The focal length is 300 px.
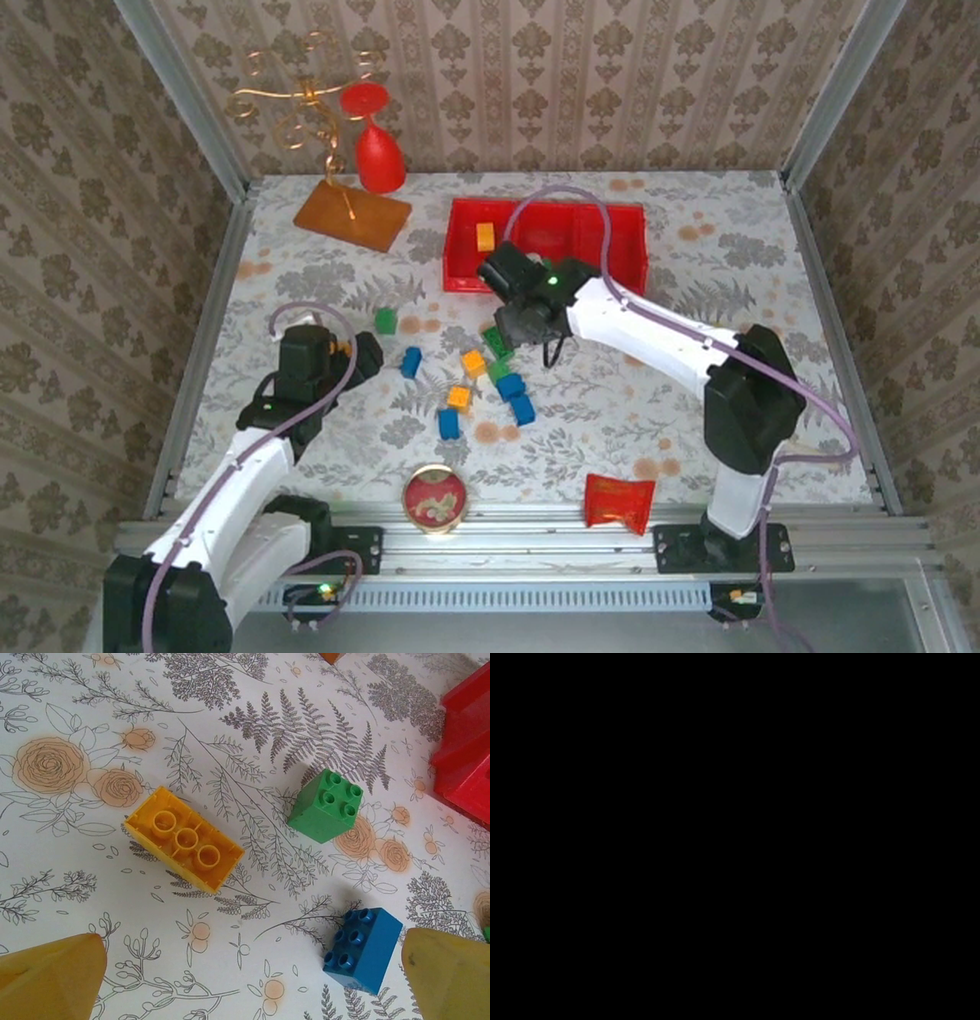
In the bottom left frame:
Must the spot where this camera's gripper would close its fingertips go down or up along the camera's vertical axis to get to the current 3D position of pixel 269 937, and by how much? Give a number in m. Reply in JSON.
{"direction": "down", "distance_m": 0.030}

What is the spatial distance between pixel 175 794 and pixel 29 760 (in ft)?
0.290

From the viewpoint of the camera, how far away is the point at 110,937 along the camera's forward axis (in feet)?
0.540

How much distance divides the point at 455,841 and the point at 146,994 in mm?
281

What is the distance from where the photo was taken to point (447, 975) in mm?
73

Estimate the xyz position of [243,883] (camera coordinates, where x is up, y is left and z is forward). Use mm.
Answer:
(-31, 2, 197)

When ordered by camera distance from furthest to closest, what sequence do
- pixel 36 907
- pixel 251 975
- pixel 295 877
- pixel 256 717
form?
pixel 256 717
pixel 295 877
pixel 251 975
pixel 36 907

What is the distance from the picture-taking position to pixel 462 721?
28.9 cm

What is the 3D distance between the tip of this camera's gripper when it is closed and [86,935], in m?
0.050

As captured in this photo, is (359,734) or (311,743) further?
(359,734)

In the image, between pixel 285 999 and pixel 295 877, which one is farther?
pixel 295 877

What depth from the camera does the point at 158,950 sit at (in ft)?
0.557

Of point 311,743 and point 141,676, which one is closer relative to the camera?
point 141,676

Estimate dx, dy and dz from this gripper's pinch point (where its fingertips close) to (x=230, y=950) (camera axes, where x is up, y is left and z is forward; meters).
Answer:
(-0.035, 0.012, 0.089)

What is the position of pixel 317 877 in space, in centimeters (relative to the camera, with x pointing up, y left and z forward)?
(-2.9, -5.0, 21.6)

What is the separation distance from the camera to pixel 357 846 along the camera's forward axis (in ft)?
0.772

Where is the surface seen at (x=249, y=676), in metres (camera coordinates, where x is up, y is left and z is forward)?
(0.138, -0.002, 0.254)

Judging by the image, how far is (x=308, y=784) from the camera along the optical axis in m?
0.219

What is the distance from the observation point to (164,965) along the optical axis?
16.9cm

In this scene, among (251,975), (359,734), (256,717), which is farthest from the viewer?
(359,734)

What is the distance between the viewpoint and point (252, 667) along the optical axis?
258 mm

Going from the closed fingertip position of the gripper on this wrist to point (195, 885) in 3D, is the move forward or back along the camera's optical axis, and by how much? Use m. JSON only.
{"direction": "forward", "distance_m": 0.087}

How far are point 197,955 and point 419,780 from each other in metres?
0.252

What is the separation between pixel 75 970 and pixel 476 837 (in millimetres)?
336

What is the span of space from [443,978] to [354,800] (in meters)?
0.139

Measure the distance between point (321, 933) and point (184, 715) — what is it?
0.612 feet

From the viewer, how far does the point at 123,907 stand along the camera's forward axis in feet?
0.561
